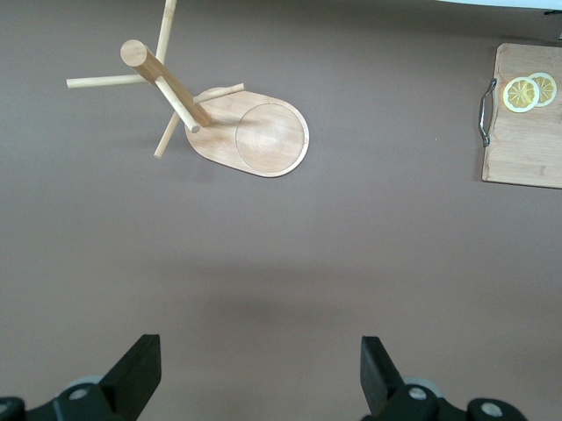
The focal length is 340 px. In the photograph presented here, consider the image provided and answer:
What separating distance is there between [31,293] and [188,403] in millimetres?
356

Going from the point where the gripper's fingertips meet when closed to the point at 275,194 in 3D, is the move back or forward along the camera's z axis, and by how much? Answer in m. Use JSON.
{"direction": "forward", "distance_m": 0.444}

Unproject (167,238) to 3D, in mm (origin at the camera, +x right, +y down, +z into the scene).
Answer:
(-211, 43, 615)

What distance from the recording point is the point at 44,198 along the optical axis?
0.61 metres

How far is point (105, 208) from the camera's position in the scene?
612 mm

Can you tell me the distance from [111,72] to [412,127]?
1.773ft

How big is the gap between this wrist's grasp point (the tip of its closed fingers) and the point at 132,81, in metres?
0.33

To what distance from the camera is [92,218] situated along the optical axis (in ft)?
2.01

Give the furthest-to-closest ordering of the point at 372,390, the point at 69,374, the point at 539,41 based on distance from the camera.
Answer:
the point at 69,374 → the point at 539,41 → the point at 372,390

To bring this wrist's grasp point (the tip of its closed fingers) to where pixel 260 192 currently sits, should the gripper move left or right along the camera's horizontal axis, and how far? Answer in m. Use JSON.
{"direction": "left", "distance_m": 0.031}

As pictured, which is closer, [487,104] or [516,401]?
[487,104]

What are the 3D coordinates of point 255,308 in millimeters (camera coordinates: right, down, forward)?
(-51, 172, 622)

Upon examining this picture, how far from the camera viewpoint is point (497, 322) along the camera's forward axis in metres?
0.62

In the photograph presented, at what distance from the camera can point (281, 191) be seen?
60.8 centimetres

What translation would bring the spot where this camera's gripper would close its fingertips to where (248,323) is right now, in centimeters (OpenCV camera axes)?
(-5.5, 13.8, 46.0)

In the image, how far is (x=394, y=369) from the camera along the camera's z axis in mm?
120

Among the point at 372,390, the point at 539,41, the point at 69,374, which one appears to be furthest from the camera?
the point at 69,374

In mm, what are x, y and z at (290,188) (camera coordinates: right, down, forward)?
(12, -47, 607)

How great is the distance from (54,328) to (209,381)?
30.3 centimetres

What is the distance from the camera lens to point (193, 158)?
605 mm

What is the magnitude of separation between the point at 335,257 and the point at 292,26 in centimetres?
41.3

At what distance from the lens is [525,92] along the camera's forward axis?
1.879ft

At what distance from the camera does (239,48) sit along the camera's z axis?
592 millimetres

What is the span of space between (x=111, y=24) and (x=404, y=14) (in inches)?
20.17

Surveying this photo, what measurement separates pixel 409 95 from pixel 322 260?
13.04 inches

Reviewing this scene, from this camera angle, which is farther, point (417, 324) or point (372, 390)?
point (417, 324)
